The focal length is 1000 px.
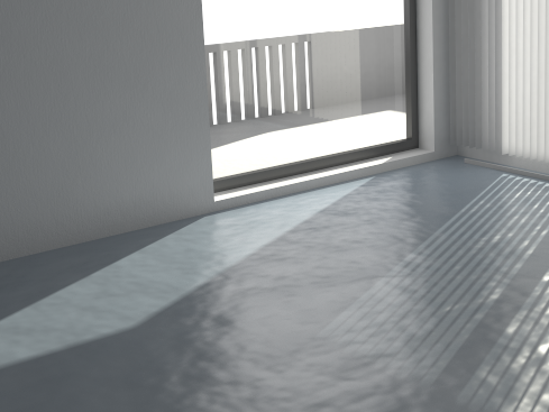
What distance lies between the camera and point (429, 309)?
7.05 meters

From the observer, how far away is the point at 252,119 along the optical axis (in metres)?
10.3

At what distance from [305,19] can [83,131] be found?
9.34ft

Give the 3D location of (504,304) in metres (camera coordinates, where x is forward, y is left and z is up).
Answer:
(7.05, -1.64, -0.71)

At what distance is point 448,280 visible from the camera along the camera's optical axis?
7601mm

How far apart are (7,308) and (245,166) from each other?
3410 mm

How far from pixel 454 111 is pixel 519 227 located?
2.93 m

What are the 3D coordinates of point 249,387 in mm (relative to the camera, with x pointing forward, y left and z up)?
(6044, 140, -1077)

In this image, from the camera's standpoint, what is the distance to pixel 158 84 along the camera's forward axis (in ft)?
30.2

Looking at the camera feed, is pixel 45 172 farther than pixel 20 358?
Yes

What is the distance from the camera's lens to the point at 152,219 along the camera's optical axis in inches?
372

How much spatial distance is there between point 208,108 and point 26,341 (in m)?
3.36

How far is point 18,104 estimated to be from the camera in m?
8.49

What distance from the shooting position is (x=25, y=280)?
26.9 feet

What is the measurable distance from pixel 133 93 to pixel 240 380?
374cm

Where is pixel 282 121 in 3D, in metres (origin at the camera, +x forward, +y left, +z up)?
(10.52, -0.09, 0.89)

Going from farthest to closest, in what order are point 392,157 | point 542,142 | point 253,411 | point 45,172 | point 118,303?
point 392,157 > point 542,142 > point 45,172 > point 118,303 > point 253,411

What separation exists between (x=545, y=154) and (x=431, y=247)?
8.70ft

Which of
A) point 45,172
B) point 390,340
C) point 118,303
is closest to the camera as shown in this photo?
point 390,340

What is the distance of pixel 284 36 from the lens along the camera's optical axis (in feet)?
33.9

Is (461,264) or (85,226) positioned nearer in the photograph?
(461,264)

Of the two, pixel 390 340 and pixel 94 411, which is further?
pixel 390 340

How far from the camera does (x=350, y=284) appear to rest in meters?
7.64
